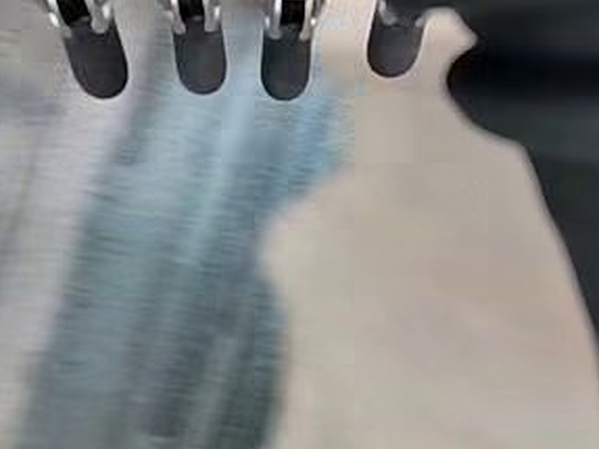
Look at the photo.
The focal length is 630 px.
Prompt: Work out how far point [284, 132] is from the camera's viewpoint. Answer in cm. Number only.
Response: 48.6

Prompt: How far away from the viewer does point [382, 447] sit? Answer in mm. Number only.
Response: 205

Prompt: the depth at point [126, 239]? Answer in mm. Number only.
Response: 455

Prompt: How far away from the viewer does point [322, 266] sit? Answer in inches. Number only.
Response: 8.7

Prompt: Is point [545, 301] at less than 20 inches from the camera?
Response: Yes

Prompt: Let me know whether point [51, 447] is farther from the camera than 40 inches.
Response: No

